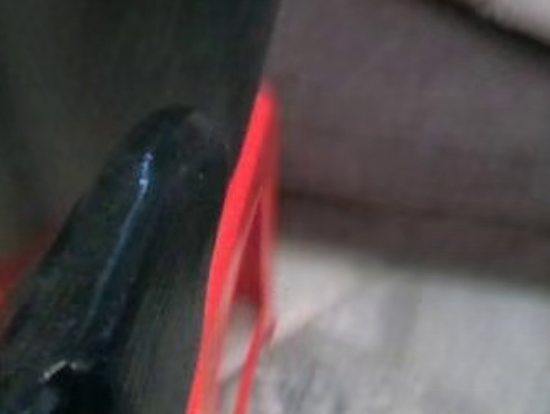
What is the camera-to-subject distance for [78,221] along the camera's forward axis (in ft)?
0.234

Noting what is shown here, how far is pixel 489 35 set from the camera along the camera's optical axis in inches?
23.42

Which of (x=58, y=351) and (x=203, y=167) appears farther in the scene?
(x=203, y=167)

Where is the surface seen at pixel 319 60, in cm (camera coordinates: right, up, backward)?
(4.1, 13.3, -60.3)

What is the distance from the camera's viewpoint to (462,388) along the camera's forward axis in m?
0.860

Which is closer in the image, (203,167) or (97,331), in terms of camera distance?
(97,331)

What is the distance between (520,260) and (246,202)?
0.529 metres

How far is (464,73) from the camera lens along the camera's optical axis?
598 millimetres

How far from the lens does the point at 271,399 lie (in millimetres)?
819

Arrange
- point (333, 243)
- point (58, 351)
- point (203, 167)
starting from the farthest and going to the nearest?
point (333, 243), point (203, 167), point (58, 351)

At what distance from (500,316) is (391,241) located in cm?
23.0

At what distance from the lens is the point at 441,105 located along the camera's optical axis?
608 millimetres

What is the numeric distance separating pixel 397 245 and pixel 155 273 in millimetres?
778

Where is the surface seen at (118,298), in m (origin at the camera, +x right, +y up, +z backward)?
(-0.014, -0.008, -0.063)

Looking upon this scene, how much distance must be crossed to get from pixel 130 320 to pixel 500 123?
0.596m

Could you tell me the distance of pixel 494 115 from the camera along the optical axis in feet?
1.990

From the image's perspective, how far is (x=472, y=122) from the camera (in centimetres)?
61.1

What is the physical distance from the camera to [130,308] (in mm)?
64

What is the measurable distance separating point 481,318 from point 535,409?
0.135 m

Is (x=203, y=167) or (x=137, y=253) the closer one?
(x=137, y=253)

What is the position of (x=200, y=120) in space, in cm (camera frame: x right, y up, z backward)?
(-1.0, 1.2, -9.4)

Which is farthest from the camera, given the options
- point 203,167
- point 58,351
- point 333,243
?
point 333,243

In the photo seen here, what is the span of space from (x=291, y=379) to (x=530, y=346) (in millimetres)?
335
